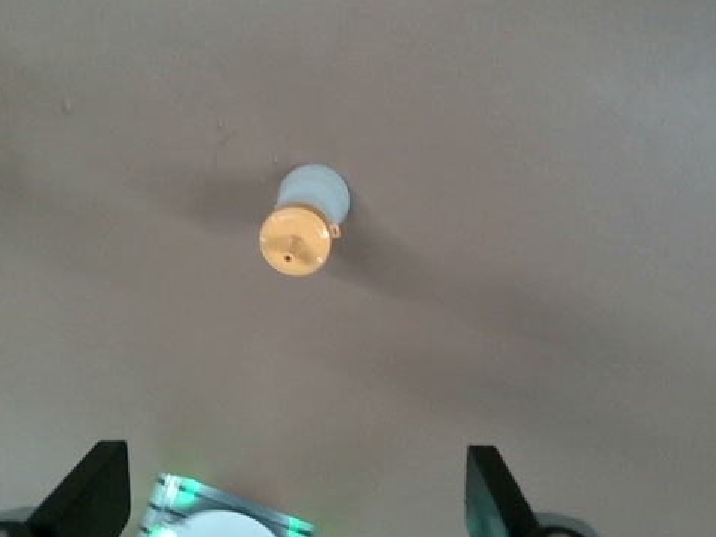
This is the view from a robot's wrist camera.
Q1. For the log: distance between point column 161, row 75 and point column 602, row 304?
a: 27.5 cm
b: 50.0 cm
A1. b

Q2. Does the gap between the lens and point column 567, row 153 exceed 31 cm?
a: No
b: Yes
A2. b

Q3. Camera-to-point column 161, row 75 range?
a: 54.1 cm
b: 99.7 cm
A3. a

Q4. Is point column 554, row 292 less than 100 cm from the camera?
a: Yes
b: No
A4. a

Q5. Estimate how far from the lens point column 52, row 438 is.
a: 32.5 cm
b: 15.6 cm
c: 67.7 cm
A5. c

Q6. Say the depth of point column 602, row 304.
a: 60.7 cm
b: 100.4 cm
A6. a

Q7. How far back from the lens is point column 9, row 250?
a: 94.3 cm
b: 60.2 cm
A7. b

